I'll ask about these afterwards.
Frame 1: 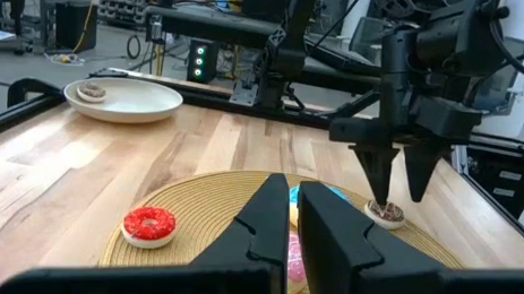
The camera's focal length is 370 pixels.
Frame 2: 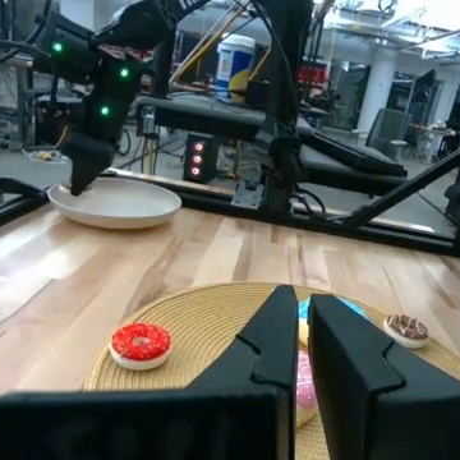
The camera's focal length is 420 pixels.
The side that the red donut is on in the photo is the left.
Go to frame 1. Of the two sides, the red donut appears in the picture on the left.
